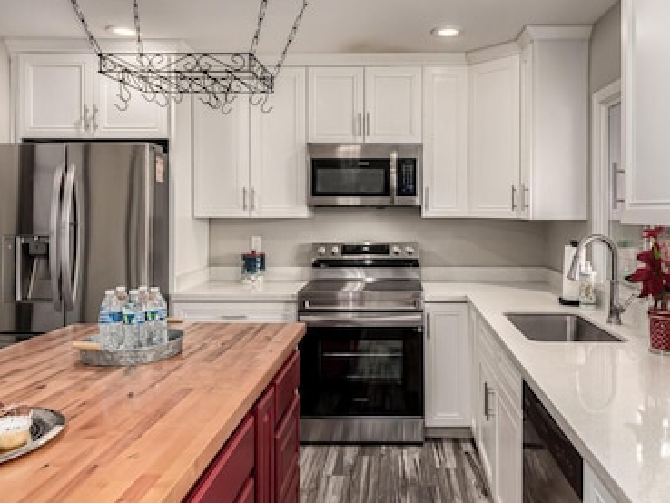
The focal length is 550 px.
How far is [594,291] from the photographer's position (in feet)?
9.00

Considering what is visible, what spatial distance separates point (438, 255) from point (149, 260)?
190cm

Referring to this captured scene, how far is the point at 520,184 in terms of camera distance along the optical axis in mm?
3180

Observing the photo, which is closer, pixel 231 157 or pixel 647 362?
pixel 647 362

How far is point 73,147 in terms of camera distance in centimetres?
318

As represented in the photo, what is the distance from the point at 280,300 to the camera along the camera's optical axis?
338 cm

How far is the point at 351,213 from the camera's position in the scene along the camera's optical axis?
392 cm

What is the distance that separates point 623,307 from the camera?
2.25m

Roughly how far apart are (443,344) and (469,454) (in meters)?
0.63

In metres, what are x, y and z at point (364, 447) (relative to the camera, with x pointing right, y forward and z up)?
(0.19, 3.30, -1.14)

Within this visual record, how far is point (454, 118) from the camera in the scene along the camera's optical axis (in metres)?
3.48

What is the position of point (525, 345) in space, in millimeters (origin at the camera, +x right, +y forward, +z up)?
(706, 1983, -344)

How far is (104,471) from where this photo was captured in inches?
44.5

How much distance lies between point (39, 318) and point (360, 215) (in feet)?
6.65

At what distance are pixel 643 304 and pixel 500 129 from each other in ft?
4.83

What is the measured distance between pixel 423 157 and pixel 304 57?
102cm

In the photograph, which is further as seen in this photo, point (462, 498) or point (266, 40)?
point (266, 40)

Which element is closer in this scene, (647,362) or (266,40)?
(647,362)

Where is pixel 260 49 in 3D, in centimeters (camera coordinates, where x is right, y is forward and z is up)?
(-47, 351, 130)

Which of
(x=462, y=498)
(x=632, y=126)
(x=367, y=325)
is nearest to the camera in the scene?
(x=632, y=126)

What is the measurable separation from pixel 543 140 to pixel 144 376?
2.41 metres

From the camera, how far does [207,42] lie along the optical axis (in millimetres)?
3417

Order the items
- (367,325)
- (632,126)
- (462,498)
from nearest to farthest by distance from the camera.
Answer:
(632,126)
(462,498)
(367,325)
